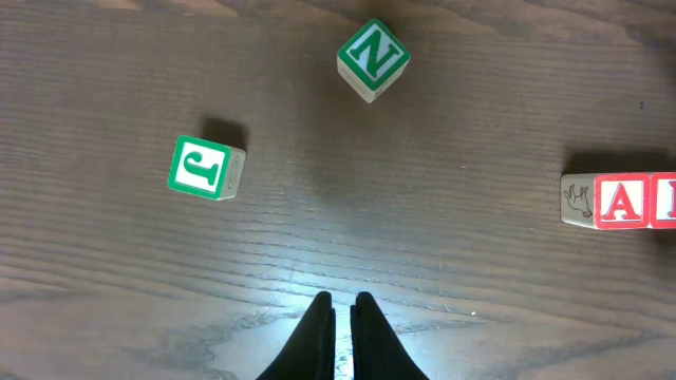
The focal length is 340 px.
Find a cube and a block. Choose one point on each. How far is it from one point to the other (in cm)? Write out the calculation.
Cube: pixel (660, 195), depth ≈ 18.3 cm
Block: pixel (374, 57), depth ≈ 18.2 cm
Difference in the image plane ≈ 17.1 cm
Depth difference = 18.3 - 18.2 = 0.1 cm
Distance = √(difference in the image plane² + depth difference²) = √(17.1² + 0.1²) = 17.1 cm
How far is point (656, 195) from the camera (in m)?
0.183
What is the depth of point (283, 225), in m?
0.217
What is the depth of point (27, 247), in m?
0.219
